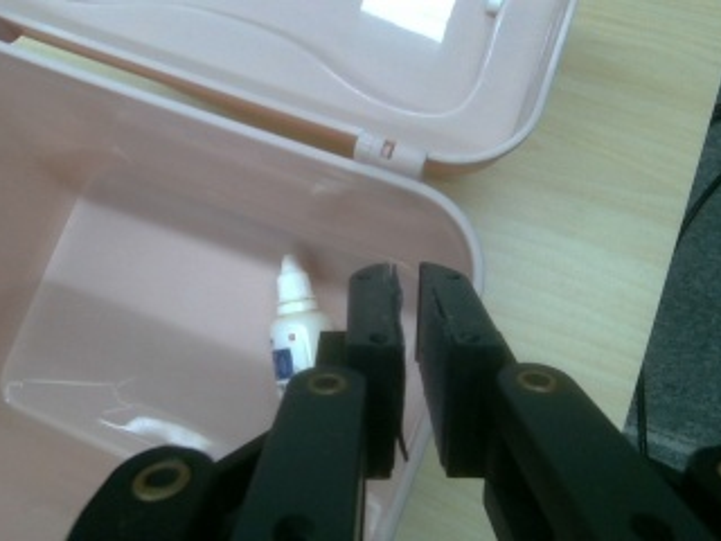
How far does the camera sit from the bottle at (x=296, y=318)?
Depth: 23.1 cm.

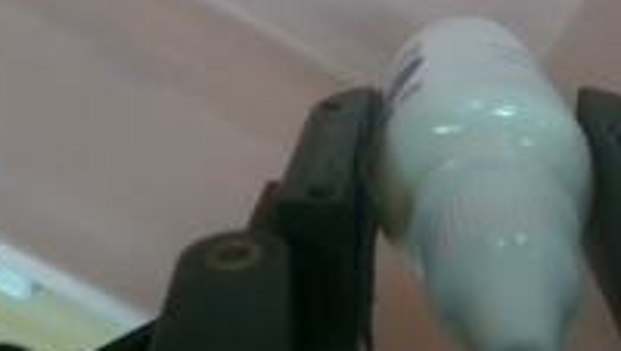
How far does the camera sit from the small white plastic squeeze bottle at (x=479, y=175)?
Depth: 7.6 cm.

